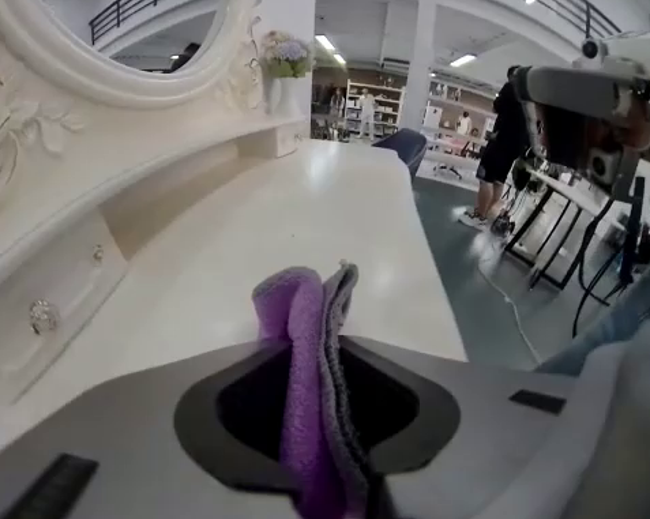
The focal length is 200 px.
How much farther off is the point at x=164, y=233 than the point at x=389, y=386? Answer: 0.135 meters
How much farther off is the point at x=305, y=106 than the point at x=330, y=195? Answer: 0.626 meters
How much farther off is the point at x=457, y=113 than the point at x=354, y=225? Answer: 2.819 meters
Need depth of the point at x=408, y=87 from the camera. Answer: 1.996 meters
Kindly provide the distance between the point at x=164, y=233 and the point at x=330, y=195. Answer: 0.240 meters
